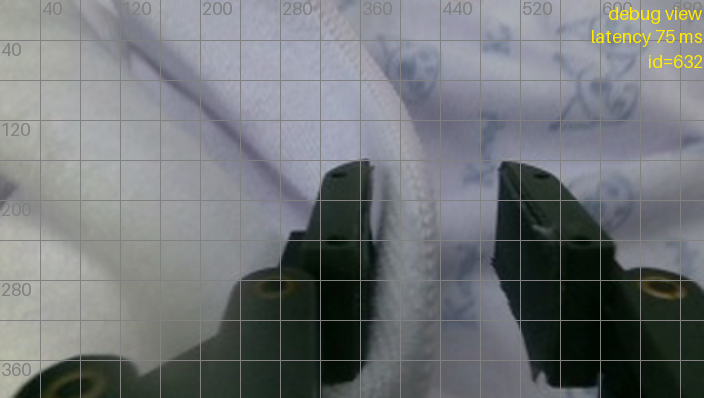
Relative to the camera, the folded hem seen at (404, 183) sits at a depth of 10.5 cm.
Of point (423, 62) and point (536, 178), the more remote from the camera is point (423, 62).
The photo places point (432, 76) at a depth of 16.8 cm.
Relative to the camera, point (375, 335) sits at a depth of 8.5 cm.
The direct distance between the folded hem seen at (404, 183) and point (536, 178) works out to 2.7 cm.
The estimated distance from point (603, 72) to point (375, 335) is 12.5 cm.
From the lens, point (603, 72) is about 16.0 cm away.
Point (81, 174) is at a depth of 13.9 cm.
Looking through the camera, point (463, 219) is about 14.4 cm away.
